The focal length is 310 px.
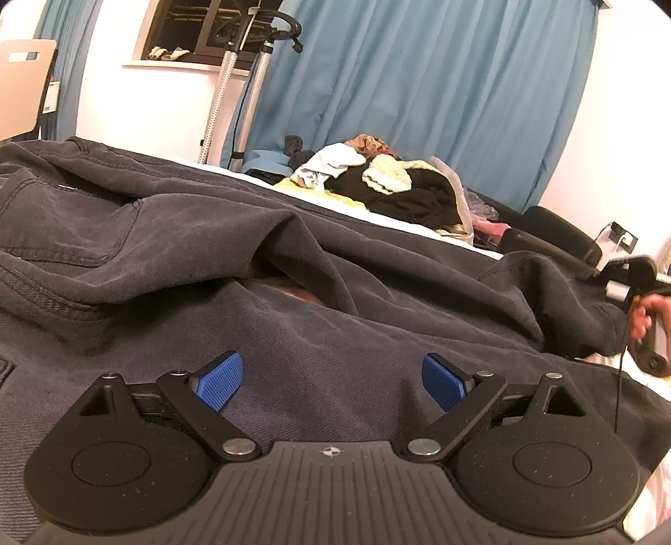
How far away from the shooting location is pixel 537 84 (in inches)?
46.76

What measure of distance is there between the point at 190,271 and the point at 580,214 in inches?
72.67

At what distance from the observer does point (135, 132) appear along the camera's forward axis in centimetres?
122.5

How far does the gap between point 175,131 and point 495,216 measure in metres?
1.641

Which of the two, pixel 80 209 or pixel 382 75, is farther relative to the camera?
pixel 382 75

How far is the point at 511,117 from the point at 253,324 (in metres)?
1.769

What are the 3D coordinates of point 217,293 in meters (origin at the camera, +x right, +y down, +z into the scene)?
(-0.070, 0.007, 0.189)

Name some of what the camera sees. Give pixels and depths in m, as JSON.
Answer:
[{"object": "metal stand", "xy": [223, 83], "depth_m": 0.886}]

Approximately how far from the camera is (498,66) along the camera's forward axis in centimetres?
113.4

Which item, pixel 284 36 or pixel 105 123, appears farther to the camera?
pixel 105 123

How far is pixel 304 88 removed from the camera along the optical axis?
3.949 ft

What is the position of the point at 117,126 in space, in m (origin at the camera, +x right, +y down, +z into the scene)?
(-1.074, -0.785, 1.186)

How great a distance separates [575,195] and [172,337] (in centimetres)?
193.2

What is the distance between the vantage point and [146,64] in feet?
3.437

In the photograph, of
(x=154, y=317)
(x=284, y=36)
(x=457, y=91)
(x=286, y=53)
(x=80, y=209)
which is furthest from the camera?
(x=457, y=91)

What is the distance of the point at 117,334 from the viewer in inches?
5.98

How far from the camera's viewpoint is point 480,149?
1.413 meters

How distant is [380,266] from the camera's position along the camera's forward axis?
0.283m
